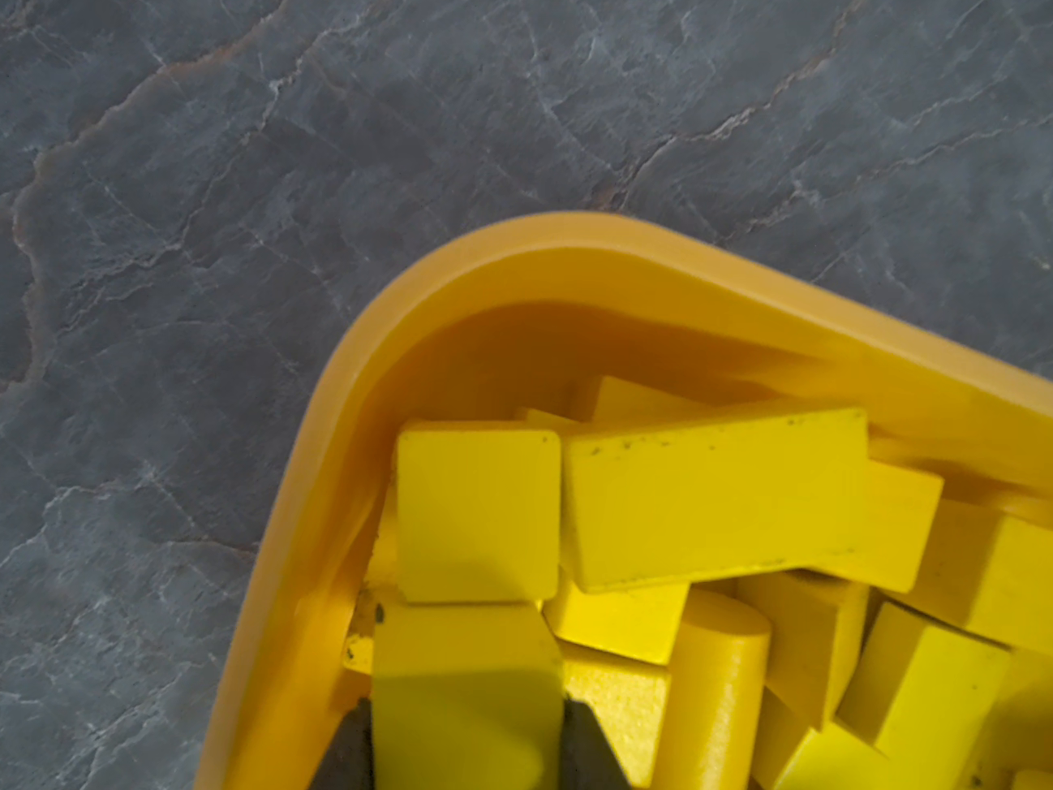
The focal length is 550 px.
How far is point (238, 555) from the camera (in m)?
0.164
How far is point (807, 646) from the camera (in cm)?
13.4
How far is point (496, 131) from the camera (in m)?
0.156
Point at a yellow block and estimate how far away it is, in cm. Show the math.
Position in the image: (476, 472)
Endpoints: (478, 423), (480, 601)
Size in pixels = sqrt((480 - 478)^2 + (601 - 423)^2) = 178 px
Physical size ≈ 3.2 cm
Depth = focal length * physical size / size in pixels = 550 * 3.2 / 178 = 9.9 cm
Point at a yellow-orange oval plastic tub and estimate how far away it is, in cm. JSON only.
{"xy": [617, 273], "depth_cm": 10.2}
